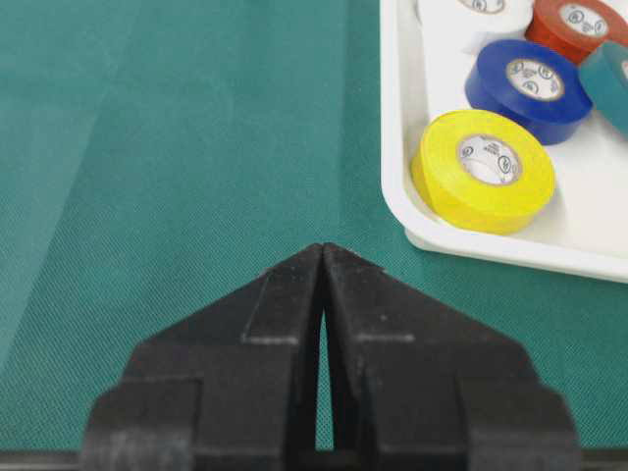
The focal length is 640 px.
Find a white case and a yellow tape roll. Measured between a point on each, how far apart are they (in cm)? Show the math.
White case: at (412, 211), depth ≈ 26.8 cm
Yellow tape roll: at (484, 171), depth ≈ 30.9 cm
Offset across the image ≈ 4.6 cm
Depth offset = 30.9 − 26.8 = 4.1 cm
Distance = √(offset across the image² + depth offset²) = √(4.6² + 4.1²) = 6.2 cm
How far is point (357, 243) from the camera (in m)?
0.296
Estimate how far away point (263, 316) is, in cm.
10.2
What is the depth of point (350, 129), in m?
0.337
